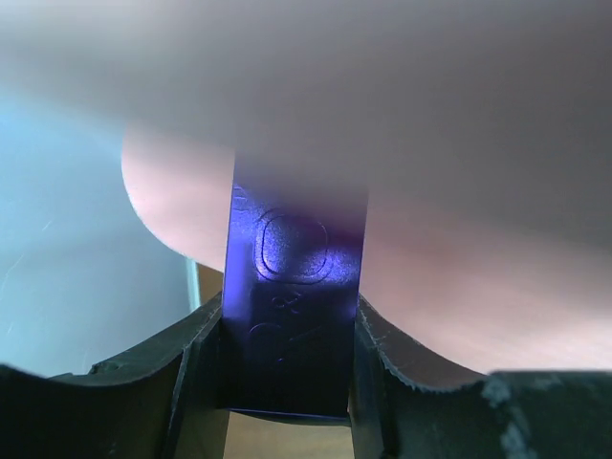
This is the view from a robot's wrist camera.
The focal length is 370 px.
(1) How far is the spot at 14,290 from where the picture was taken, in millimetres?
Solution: The depth is 236 millimetres.
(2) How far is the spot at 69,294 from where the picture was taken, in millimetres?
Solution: The depth is 278 millimetres.
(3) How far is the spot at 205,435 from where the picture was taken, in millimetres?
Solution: The depth is 97 millimetres.
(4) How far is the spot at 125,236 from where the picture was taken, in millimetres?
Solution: The depth is 361 millimetres.
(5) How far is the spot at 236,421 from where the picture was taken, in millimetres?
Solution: The depth is 350 millimetres.
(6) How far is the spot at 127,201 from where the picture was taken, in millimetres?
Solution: The depth is 379 millimetres.
